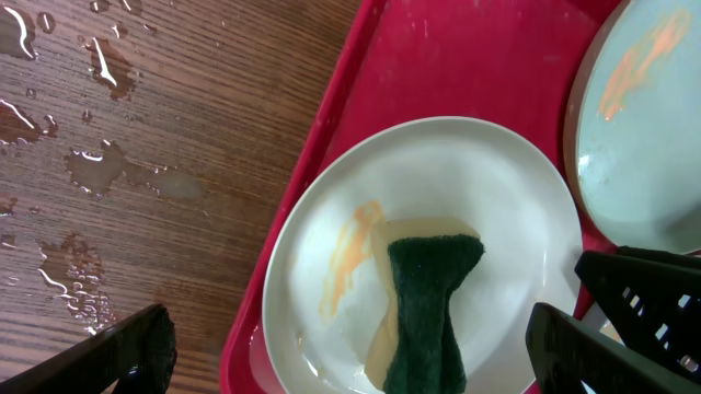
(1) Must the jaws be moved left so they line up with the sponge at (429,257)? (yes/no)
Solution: No
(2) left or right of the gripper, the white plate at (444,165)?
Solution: Right, no doubt.
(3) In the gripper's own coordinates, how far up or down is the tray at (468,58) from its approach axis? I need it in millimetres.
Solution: Move 56 millimetres up.
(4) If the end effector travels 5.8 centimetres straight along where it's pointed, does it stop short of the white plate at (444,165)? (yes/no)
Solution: Yes
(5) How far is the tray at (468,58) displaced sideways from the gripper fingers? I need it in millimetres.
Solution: About 64 millimetres to the right.
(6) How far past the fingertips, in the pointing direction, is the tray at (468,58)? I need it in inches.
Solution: About 5.3 inches.
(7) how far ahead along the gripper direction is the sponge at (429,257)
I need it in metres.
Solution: Looks like 0.091 metres.
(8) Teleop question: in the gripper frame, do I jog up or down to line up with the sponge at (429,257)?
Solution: Shift down.
